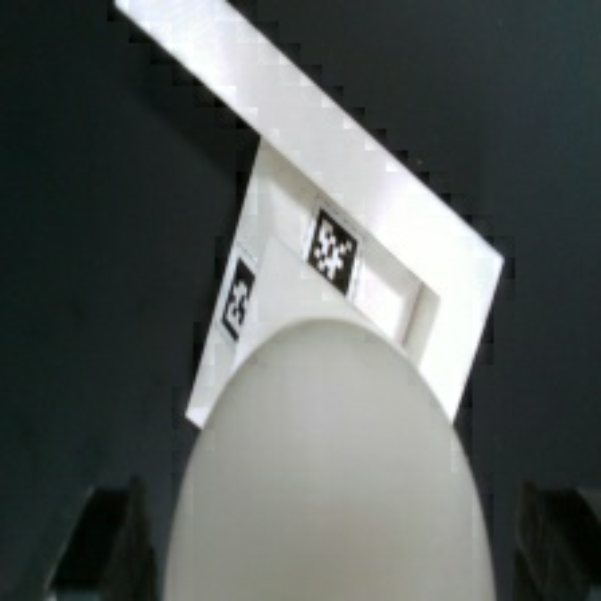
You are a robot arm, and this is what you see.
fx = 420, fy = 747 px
Comparing the point at (x=4, y=242) and the point at (x=382, y=224), the smaller distance from the camera belongs to the point at (x=382, y=224).
The distance from the camera to the point at (x=55, y=382) is 8.4 inches.
The point at (x=111, y=355) sits 8.4 inches from the camera.
Seen from the camera, the point at (x=540, y=97) lies at a depth of 8.0 inches.
